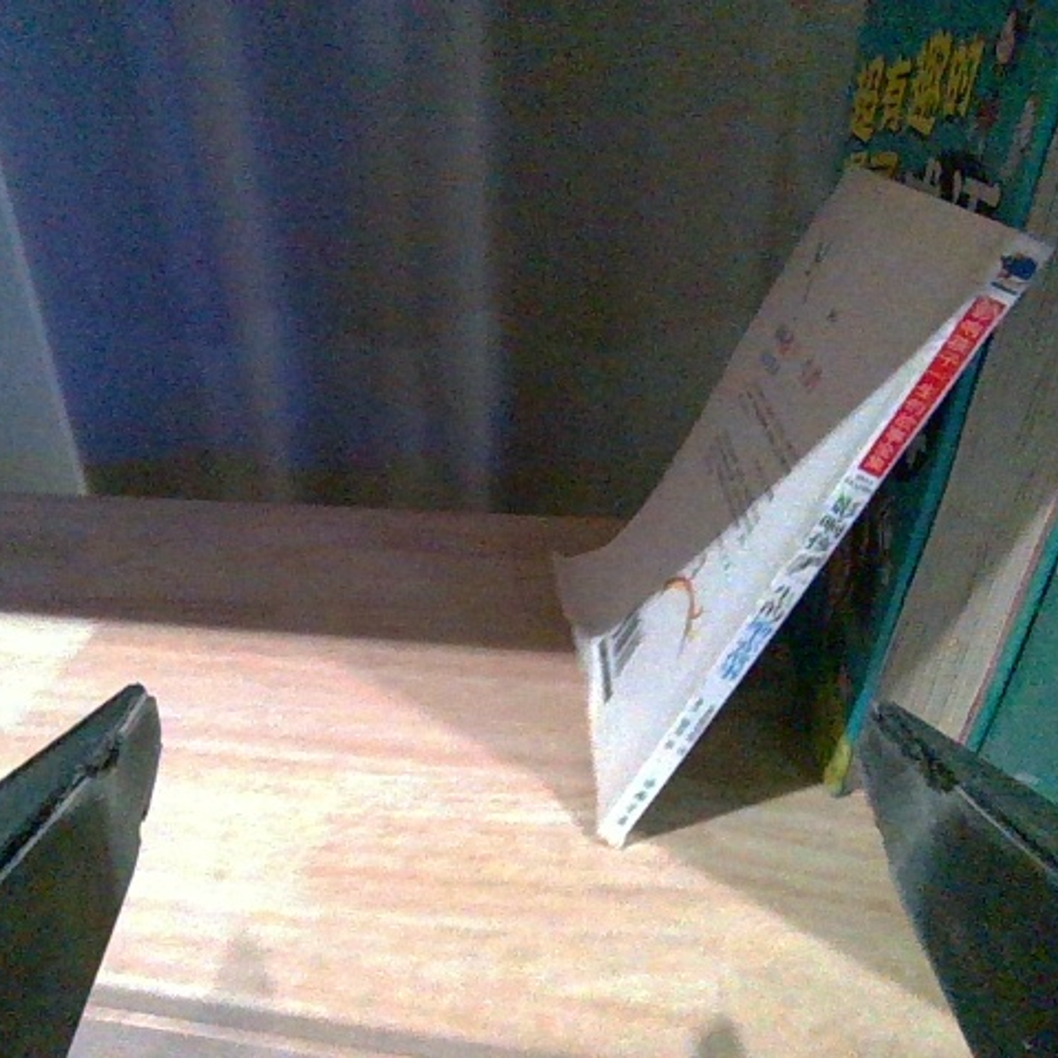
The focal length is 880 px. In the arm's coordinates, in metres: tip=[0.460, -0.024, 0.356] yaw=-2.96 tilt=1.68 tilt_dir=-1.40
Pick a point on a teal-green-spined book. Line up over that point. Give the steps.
Teal-green-spined book: pixel (948, 131)
Where the gripper would land: below the picture
Gap right in the picture ~ 0.138 m
Gap up in the picture ~ 0.180 m
Picture right, in the arm's axes = (cos(yaw), sin(yaw)) = (cos(-2.96), sin(-2.96)) = (-0.984, -0.181)
Picture up, in the arm's axes = (-sin(yaw), cos(yaw)) = (0.181, -0.984)
Move = gap right * picture right + gap up * picture up = 0.138 * (-0.984, -0.181) + 0.180 * (0.181, -0.984) = (-0.103, -0.202) m
Goal = tip + move = (0.460, -0.024) + (-0.103, -0.202) = (0.357, -0.226) m
Distance to move = sqrt((-0.103)**2 + (-0.202)**2) = 0.227 m
Lined up already (within 0.02 m)? 0.227 >= 0.02, so no
